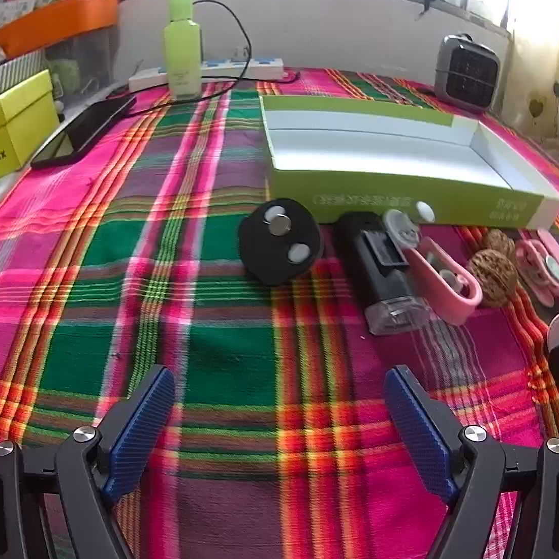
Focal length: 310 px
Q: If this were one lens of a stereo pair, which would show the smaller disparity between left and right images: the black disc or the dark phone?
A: the dark phone
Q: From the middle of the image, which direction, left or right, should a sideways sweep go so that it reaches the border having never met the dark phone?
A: right
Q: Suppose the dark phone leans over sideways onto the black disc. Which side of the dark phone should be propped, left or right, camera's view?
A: right
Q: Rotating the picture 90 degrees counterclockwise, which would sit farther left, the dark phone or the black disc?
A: the dark phone
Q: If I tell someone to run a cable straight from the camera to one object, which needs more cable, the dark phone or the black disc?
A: the dark phone
